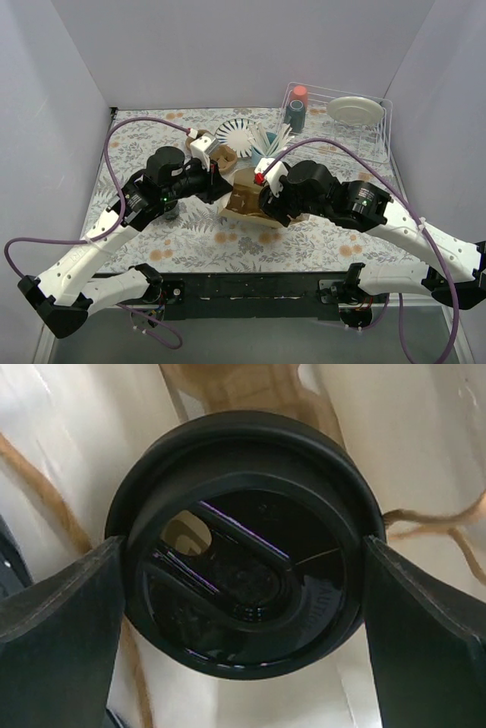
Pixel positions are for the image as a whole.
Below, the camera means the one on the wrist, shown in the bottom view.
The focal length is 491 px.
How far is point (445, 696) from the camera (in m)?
0.079
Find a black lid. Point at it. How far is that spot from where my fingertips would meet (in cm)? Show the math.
Where the fingertips would meet: pixel (245, 548), depth ≈ 14.9 cm
Black lid: pixel (249, 492), depth ≈ 13.3 cm
Ahead = object depth − fingertip depth = 13.3 − 14.9 = -1.6 cm
Right of the fingertips ≈ 0.1 cm
Down from the fingertips ≈ -1.7 cm
Straight-line distance = √(ahead² + right² + down²) = √((-1.6)² + 0.1² + (-1.7)²) = 2.3 cm
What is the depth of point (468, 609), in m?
0.089
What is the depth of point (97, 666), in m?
0.109
